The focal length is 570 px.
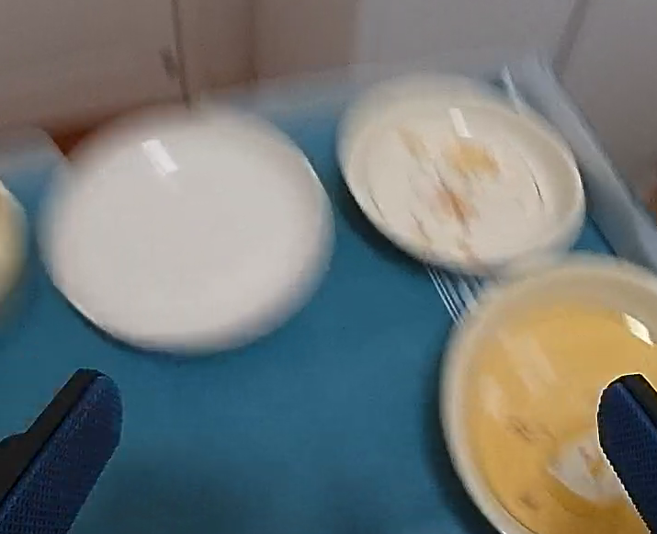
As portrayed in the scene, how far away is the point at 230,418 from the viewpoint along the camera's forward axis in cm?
32.3

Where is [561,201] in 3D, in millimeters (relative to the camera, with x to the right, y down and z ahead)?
(182, -50, 415)

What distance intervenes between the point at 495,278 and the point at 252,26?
105.8cm

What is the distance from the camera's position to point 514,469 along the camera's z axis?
11.80 inches

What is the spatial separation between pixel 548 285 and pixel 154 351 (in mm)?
261

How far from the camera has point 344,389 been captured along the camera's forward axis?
342 millimetres

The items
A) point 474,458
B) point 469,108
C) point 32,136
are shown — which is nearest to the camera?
point 474,458

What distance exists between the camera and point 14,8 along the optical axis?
1.05 m

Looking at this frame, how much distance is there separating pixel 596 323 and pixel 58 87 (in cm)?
130.9

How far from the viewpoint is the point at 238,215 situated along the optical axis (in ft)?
1.28

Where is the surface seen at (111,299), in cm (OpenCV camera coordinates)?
(-13.9, 2.1, 34.4)

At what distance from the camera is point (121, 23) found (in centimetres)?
115.5

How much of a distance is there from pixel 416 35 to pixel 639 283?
1.335ft

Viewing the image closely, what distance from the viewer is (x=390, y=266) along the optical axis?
15.89 inches

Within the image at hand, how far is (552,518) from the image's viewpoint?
0.28 meters

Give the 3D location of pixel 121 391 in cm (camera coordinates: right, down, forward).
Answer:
(-12.7, 7.7, 32.6)

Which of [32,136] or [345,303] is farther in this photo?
[32,136]

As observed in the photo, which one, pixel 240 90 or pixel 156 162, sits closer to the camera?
pixel 156 162

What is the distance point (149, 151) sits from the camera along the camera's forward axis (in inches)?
15.42

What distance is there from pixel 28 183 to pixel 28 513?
1.297 ft

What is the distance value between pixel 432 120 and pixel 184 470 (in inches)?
12.67

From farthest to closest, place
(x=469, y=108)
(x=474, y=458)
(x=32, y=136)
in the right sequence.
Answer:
(x=32, y=136)
(x=469, y=108)
(x=474, y=458)

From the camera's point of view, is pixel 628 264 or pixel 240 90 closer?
pixel 628 264
